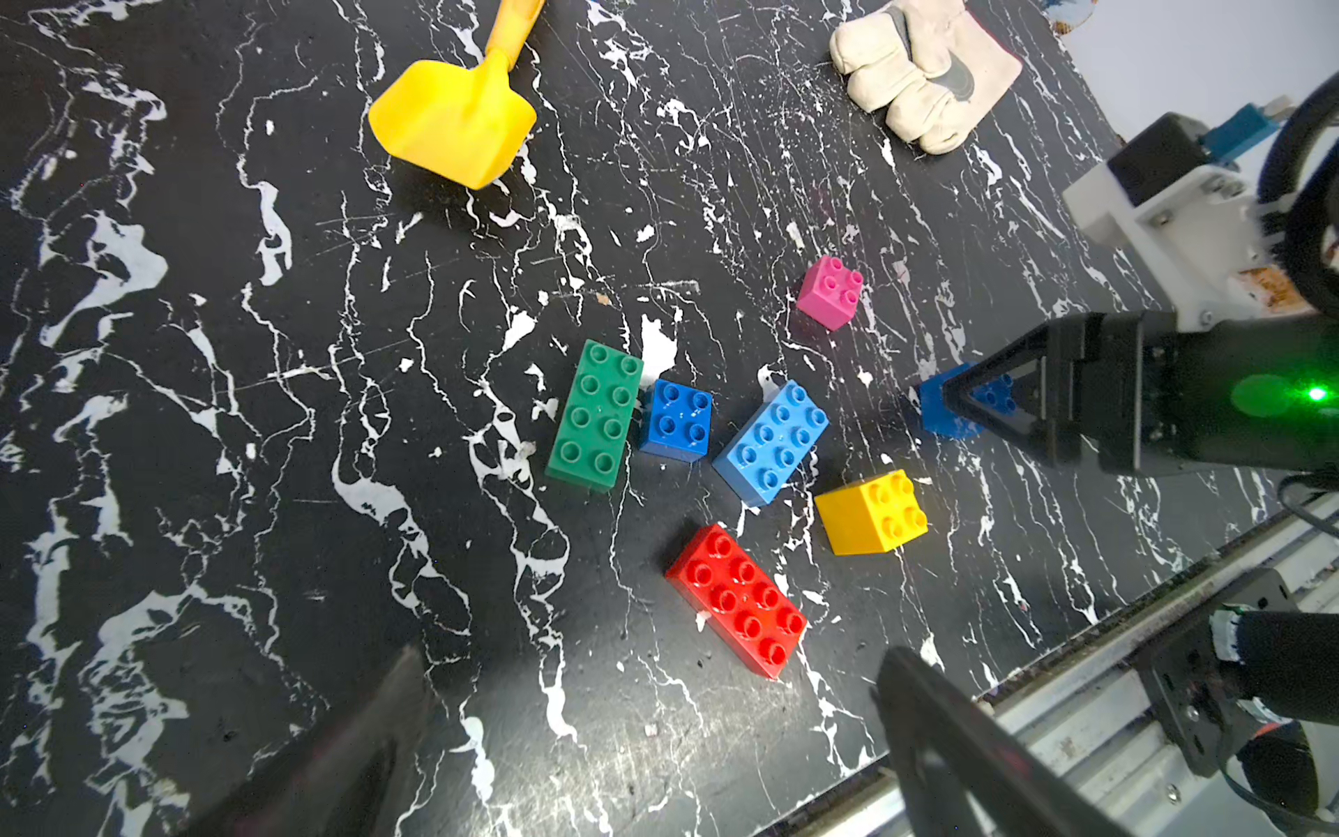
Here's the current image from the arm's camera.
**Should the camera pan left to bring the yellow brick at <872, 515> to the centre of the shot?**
no

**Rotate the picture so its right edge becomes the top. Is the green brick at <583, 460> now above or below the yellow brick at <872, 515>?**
below

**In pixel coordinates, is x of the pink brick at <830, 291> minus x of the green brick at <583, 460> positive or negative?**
positive

